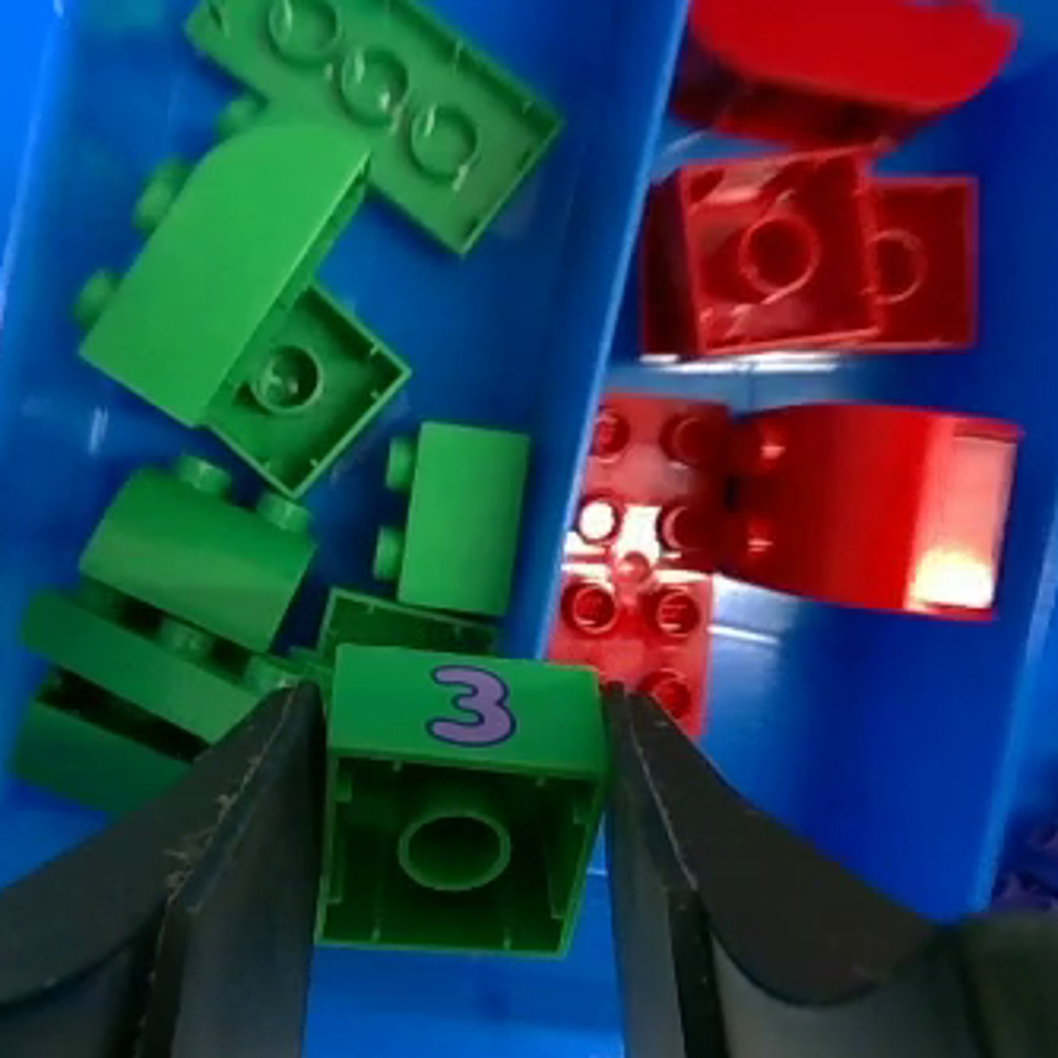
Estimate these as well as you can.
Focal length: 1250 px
### Hauling the green brick @ (308,20) over to the red lego @ (872,508), which side of the green brick @ (308,20) is the leading side, right or left?
A) right
B) left
A)

### In the image, which direction should the red lego @ (872,508) be nudged to increase its distance from the green brick @ (308,20), left or right?
A) left
B) right
B)

### If y increases upward from the bottom of the image, is the y of the green brick @ (308,20) minus the y of the red lego @ (872,508) positive or negative?
A) positive
B) negative
A)

